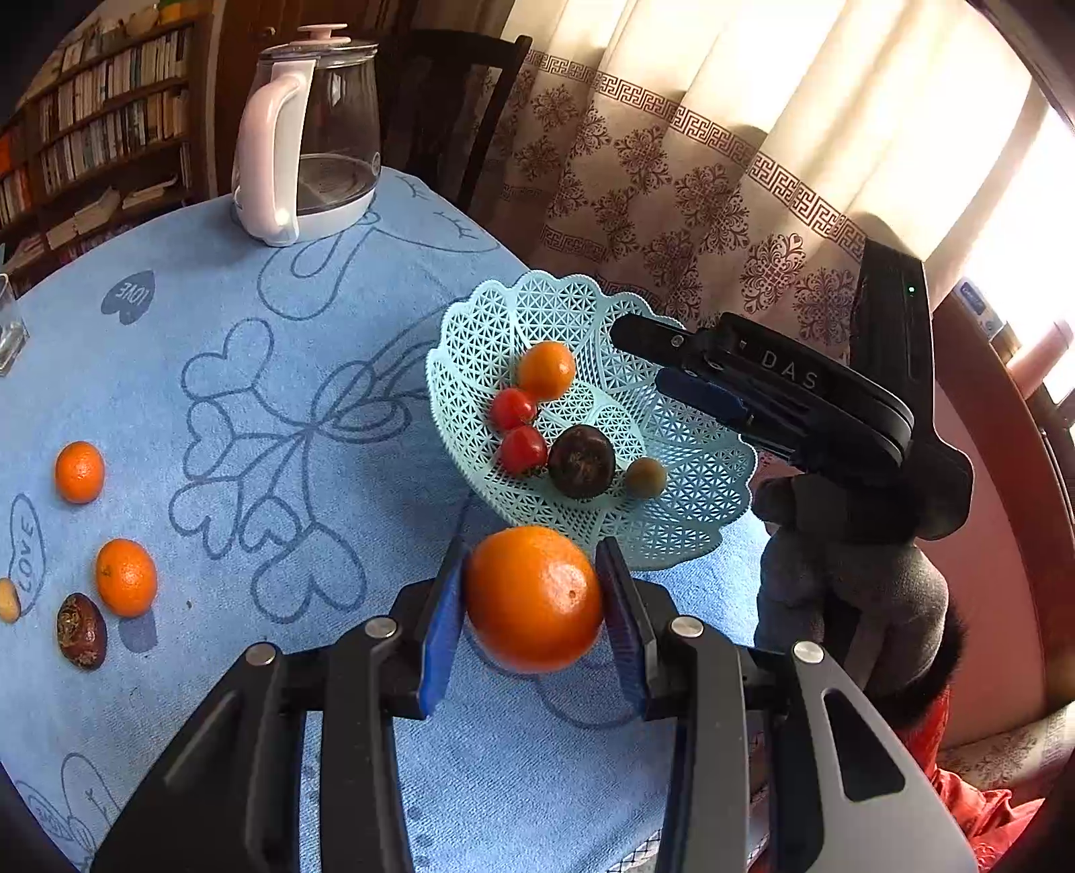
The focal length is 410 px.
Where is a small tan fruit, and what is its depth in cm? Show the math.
Position in the image: (646, 475)
Edge pixels: (630, 494), (661, 463)
Size in the image = √((661 − 630)² + (494 − 463)²) = 44 px
Physical size ≈ 2.8 cm
Distance = focal length × physical size / size in the image = 410 × 2.8 / 44 = 26.1 cm
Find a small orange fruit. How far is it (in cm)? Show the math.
Position in the image: (546, 368)
Edge pixels: (528, 394), (566, 345)
Size in the image = √((566 − 528)² + (394 − 345)²) = 62 px
Physical size ≈ 4.1 cm
Distance = focal length × physical size / size in the image = 410 × 4.1 / 62 = 27.1 cm
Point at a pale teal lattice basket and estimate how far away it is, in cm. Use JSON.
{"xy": [699, 471], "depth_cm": 26.7}
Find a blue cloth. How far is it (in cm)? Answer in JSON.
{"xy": [283, 377], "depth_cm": 22.8}
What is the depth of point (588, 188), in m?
0.769
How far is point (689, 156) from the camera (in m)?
0.563
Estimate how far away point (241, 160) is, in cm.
17.9
